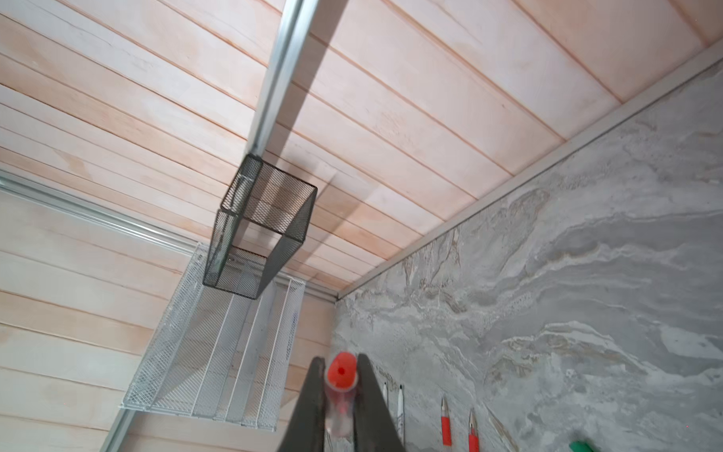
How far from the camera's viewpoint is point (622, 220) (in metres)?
0.298

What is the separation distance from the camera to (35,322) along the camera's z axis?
1.672 feet

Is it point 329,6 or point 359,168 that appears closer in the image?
point 329,6

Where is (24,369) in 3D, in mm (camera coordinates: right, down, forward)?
(-682, 273, 479)

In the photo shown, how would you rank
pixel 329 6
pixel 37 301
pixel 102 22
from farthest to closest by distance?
pixel 37 301, pixel 102 22, pixel 329 6

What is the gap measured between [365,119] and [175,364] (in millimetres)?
662

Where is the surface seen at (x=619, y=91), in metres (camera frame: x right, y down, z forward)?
(0.309, -0.153, 0.348)

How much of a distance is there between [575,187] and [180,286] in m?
0.752

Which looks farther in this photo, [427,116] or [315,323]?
[315,323]

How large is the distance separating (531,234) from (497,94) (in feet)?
0.585

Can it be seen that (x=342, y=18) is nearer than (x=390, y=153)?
Yes

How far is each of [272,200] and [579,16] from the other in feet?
1.744

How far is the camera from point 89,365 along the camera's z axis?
0.532 m

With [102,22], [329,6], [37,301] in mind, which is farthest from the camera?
[37,301]

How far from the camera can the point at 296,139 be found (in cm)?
45.3

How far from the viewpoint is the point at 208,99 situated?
0.401 meters

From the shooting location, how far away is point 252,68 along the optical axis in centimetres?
36.1

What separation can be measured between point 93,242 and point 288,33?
726 millimetres

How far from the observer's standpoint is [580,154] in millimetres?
355

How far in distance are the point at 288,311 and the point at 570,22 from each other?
72.3cm

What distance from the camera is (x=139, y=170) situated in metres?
0.533

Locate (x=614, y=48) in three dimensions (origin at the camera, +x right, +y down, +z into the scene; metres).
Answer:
(0.276, -0.183, 0.316)

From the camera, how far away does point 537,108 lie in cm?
37.3
